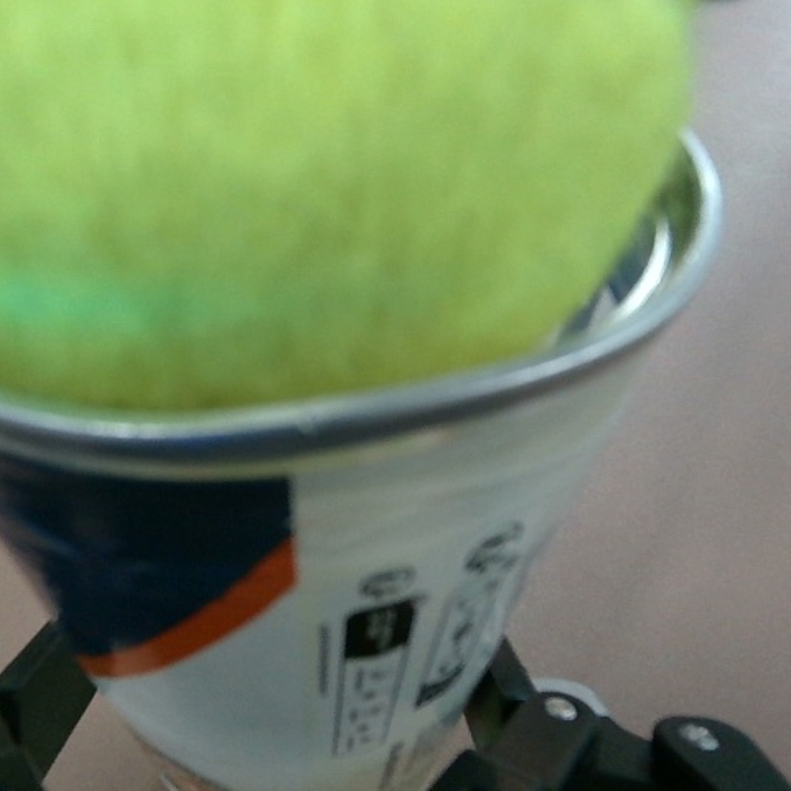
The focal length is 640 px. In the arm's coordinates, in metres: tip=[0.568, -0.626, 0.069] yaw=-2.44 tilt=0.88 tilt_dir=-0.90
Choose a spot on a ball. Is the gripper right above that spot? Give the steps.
Ball: at (228, 182)
Spot straight below the gripper: (276, 644)
Offset right in the picture ≈ -0.007 m
Offset up in the picture ≈ 0.037 m
Picture right, in the arm's axes = (cos(yaw), sin(yaw)) = (cos(-2.44), sin(-2.44)) = (-0.764, -0.645)
Picture up, in the arm's axes = (-sin(yaw), cos(yaw)) = (0.645, -0.764)
Move = offset right × picture right + offset up × picture up = -0.007 × (-0.764, -0.645) + 0.037 × (0.645, -0.764) = (0.029, -0.024) m
Goal = tip + move = (0.568, -0.626) + (0.029, -0.024) = (0.597, -0.650) m
Length of the move = √(0.029² + (-0.024)²) = 0.038 m
Lined up (within 0.02 m)? 0.038 ≥ 0.02, so no
